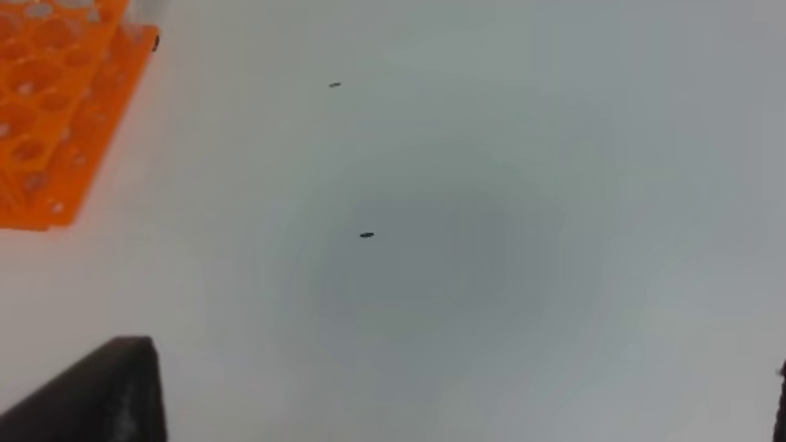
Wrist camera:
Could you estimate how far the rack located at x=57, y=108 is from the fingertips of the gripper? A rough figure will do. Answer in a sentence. The distance separating the rack located at x=57, y=108 from the fingertips is 16 inches.
